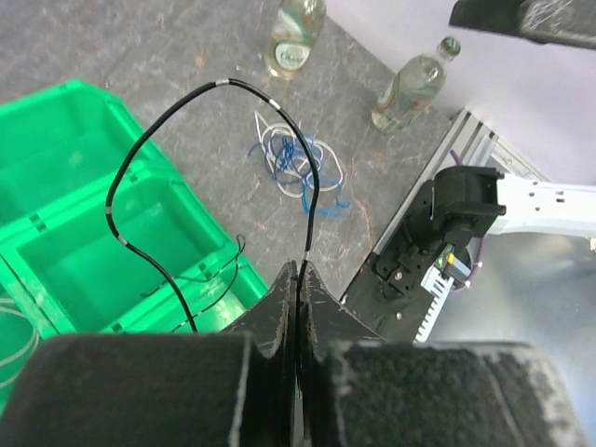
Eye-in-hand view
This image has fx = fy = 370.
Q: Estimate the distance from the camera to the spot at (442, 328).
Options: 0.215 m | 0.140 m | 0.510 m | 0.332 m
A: 0.510 m
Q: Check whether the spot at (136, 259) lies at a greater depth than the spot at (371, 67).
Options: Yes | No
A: No
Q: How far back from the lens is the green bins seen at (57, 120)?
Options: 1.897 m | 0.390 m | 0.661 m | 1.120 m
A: 0.390 m
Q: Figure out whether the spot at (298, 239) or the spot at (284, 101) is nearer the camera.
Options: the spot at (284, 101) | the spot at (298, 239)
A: the spot at (298, 239)
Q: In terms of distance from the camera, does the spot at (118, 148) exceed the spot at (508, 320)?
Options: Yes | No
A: No
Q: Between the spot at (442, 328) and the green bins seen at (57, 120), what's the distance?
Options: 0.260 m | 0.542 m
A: 0.542 m
